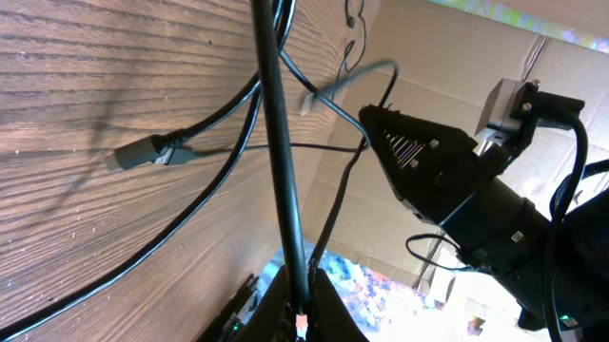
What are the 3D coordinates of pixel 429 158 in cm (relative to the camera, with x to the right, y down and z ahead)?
(9.0, -1.0, 22.3)

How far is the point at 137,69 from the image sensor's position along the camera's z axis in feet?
0.526

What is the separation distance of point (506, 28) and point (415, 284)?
79.4 centimetres

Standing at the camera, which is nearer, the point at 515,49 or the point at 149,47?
the point at 149,47

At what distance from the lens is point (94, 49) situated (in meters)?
0.134

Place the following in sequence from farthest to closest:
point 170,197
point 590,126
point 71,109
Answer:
point 590,126
point 170,197
point 71,109

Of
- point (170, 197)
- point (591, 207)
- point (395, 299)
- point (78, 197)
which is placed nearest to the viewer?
point (78, 197)

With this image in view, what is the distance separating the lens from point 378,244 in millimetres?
1011

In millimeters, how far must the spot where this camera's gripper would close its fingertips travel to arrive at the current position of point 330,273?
1042

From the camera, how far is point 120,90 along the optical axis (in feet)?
0.510

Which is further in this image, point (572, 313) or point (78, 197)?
point (572, 313)

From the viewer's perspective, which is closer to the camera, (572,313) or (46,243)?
(46,243)

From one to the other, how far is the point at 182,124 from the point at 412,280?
984 mm

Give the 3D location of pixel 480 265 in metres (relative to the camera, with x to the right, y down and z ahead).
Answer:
(0.125, 0.068, 0.220)

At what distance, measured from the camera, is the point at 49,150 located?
0.436 feet

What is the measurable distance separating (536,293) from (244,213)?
335mm

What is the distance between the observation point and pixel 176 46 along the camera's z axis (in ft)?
0.592

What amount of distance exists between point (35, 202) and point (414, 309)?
1114 mm

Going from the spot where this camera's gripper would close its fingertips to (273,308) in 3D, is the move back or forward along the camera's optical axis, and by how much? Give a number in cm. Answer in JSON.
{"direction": "back", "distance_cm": 2.9}

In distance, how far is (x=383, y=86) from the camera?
0.893m

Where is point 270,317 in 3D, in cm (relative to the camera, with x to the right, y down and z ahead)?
(-0.7, 2.9, 6.2)

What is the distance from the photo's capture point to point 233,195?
371 millimetres

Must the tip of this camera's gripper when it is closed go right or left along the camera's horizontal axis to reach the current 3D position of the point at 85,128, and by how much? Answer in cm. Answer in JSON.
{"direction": "left", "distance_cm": 10.3}

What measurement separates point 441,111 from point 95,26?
0.894 meters

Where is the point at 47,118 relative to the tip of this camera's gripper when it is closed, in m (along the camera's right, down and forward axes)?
(-0.106, -0.056, 0.031)

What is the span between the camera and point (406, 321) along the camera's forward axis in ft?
3.434

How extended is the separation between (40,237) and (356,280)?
1029 millimetres
